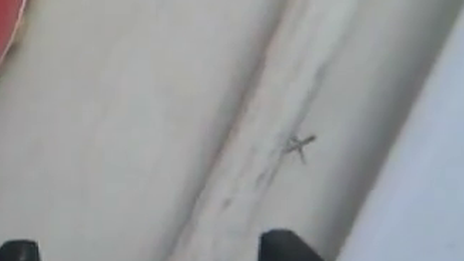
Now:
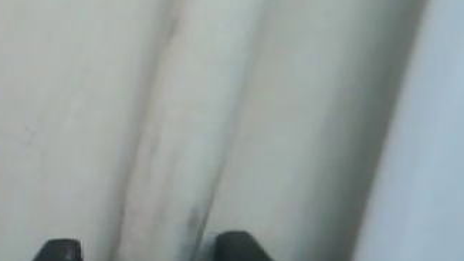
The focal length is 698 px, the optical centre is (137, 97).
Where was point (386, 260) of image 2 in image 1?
[439, 108]
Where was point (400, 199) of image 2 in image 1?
[459, 62]
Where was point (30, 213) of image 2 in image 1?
[154, 57]
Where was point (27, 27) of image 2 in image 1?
out of view
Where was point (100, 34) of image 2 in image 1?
out of view
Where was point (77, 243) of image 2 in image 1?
on the gripper
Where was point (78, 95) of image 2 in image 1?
out of view
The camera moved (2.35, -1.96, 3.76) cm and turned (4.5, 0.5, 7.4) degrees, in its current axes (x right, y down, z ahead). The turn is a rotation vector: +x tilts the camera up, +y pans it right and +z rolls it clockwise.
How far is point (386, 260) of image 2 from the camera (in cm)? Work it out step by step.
Same point in image 1: (439, 108)
Lens distortion: small
With the camera's turn undone = (439, 108) rotated by (-4.5, -0.5, -7.4) degrees = (435, 124)
Parallax in y = 124 - 260 = -136 px
Pixels from centre = 124 - 97 = 27 px
Depth = (focal length * move down - pixels from centre * move ahead) / parallax = (698 * (-1.96) - 27 * 3.76) / (-136) = (-1368.08 - 101.52) / (-136) = -1469.6 / (-136) = 10.8 cm
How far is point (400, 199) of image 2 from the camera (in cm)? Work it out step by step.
Same point in image 1: (459, 62)
Lens distortion: small
With the camera's turn undone = (459, 62) rotated by (-4.5, -0.5, -7.4) degrees = (447, 76)
Parallax in y = 76 - 199 = -123 px
Pixels from centre = 76 - 97 = -21 px
Depth = (focal length * move down - pixels from centre * move ahead) / parallax = (698 * (-1.96) - (-21) * 3.76) / (-123) = (-1368.08 - (-78.96)) / (-123) = -1289.12 / (-123) = 10.5 cm
